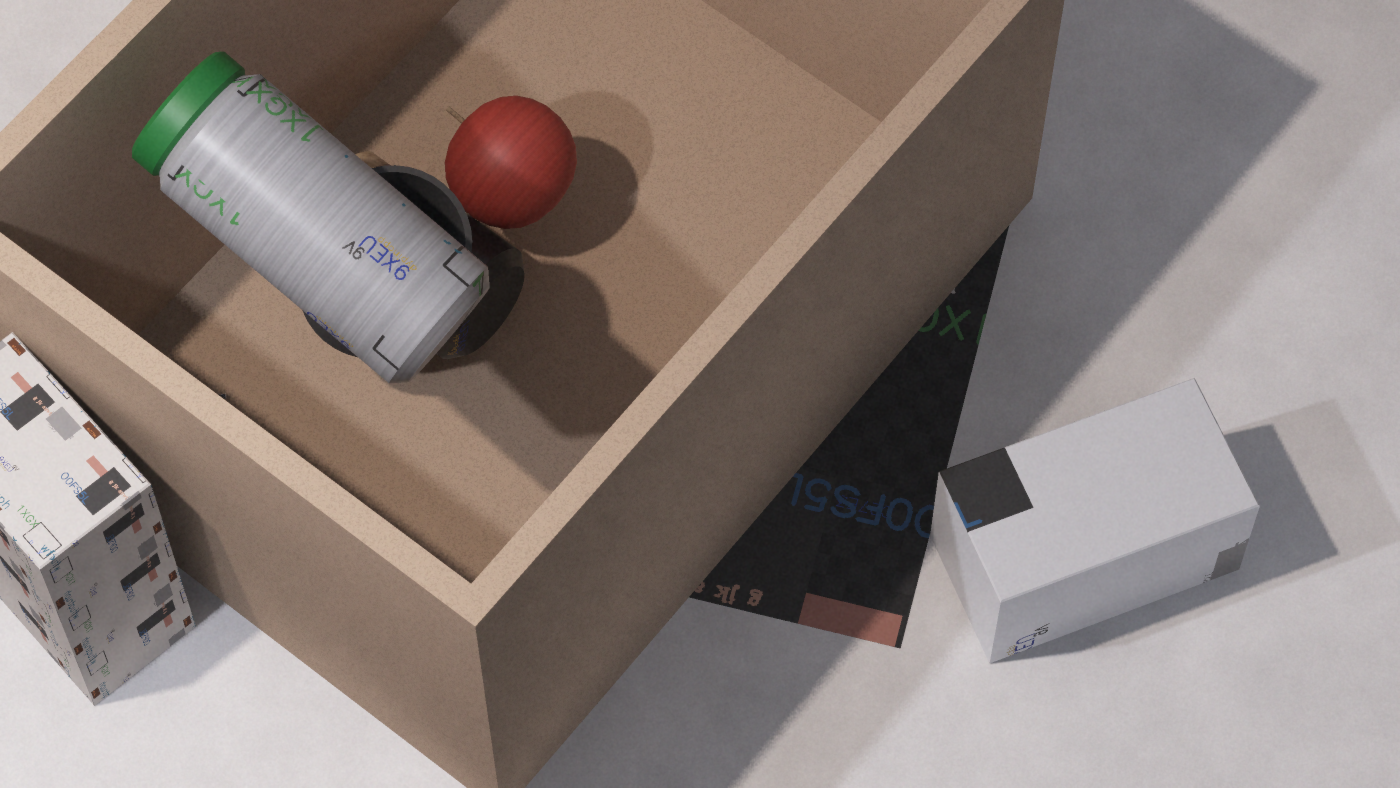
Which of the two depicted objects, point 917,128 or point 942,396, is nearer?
point 917,128

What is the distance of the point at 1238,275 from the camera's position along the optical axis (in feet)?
5.927

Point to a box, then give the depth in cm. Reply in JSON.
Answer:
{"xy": [80, 536], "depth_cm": 157.6}

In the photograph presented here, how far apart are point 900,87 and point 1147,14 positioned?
150mm

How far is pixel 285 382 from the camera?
177.9 cm

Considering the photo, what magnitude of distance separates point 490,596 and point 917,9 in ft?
1.284

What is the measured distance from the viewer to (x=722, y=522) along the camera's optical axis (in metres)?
1.705

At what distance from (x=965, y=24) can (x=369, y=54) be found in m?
0.300

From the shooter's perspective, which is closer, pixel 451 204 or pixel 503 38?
pixel 451 204

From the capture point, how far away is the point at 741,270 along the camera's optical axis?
180.4 centimetres

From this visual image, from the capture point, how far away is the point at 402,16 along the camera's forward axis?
1.825 meters

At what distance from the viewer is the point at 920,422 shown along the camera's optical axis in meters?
1.772

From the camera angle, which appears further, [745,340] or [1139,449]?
[1139,449]

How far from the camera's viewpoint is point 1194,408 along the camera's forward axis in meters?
1.695

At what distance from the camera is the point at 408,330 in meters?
1.577

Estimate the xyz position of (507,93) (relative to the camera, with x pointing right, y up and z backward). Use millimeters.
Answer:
(-94, 147, -1847)

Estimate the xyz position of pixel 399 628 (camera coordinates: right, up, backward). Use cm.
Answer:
(-12.4, -9.7, -156.7)
